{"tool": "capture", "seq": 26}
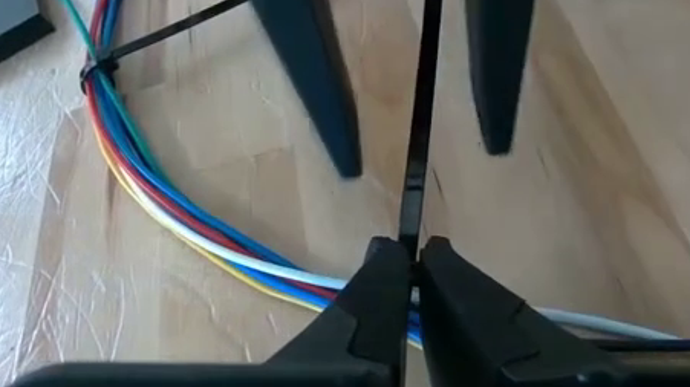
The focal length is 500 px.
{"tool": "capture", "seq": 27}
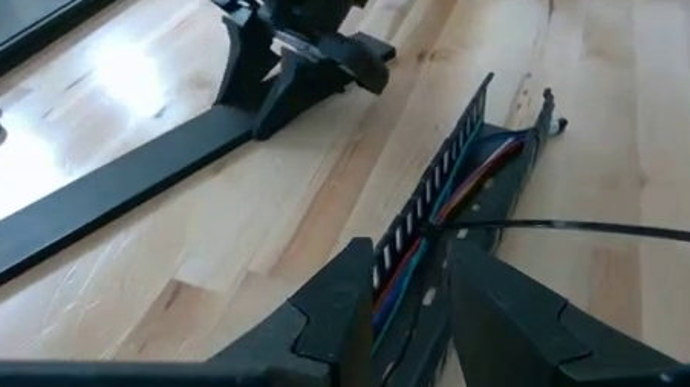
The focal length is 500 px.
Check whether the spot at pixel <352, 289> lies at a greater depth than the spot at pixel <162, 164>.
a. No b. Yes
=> a
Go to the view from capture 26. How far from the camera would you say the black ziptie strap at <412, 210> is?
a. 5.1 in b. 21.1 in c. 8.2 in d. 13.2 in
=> a
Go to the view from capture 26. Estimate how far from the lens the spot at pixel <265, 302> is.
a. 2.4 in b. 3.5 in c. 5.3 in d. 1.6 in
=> c
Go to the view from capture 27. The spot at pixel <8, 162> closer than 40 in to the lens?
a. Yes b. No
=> a
